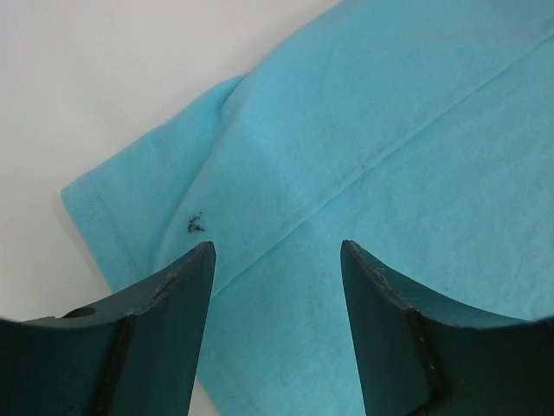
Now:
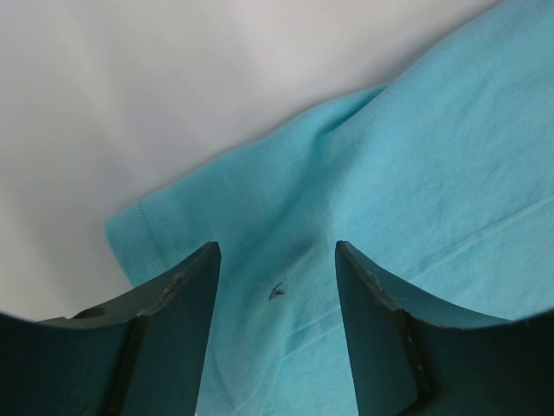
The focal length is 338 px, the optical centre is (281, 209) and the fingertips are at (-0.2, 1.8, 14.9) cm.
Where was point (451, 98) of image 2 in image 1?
[309, 65]
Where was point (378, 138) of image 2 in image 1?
[261, 100]
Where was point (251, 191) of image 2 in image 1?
[172, 153]
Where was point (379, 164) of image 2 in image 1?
[267, 120]
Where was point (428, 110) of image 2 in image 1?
[294, 75]
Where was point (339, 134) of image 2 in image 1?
[231, 102]
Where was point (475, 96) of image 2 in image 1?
[328, 62]
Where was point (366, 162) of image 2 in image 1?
[256, 120]
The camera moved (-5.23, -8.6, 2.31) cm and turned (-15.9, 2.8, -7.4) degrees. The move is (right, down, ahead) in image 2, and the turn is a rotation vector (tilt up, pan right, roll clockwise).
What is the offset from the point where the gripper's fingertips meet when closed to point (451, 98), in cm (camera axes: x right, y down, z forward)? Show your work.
Match in image 1: (309, 65)
Lens distortion: small
Without the rotation = (309, 65) rotated by (15.9, -2.8, 7.4) degrees = (324, -58)
Parallax in y = -58 - 98 = -156 px
Pixels from centre = -58 - 209 = -267 px
Depth = (focal length · move down - pixels from centre · move ahead) / parallax = (338 · (-8.6) - (-267) · 2.31) / (-156) = (-2906.8 - (-616.77)) / (-156) = -2290.03 / (-156) = 14.7 cm
Right of the camera = (x - centre x) · depth / focal length = (451 - 281) · 14.7 / 338 = 7.4 cm
Down from the camera = (y - centre y) · depth / focal length = (98 - 209) · 14.7 / 338 = -4.8 cm
Offset = (right, down, depth) - fingertips = (7.4, -4.8, 14.7) - (-0.2, 1.8, 14.9) = (7.6, -6.6, -0.2) cm
Between the fingers? no
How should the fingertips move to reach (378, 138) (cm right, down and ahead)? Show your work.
Match in image 1: (261, 100)
Lens distortion: small
Without the rotation = (261, 100) rotated by (15.9, -2.8, 7.4) degrees = (263, -21)
Parallax in y = -21 - 138 = -159 px
Pixels from centre = -21 - 209 = -230 px
Depth = (focal length · move down - pixels from centre · move ahead) / parallax = (338 · (-8.6) - (-230) · 2.31) / (-159) = (-2906.8 - (-531.3)) / (-159) = -2375.5 / (-159) = 14.9 cm
Right of the camera = (x - centre x) · depth / focal length = (378 - 281) · 14.9 / 338 = 4.3 cm
Down from the camera = (y - centre y) · depth / focal length = (138 - 209) · 14.9 / 338 = -3.1 cm
Offset = (right, down, depth) - fingertips = (4.3, -3.1, 14.9) - (-0.2, 1.8, 14.9) = (4.5, -4.9, 0.0) cm
Between the fingers? no
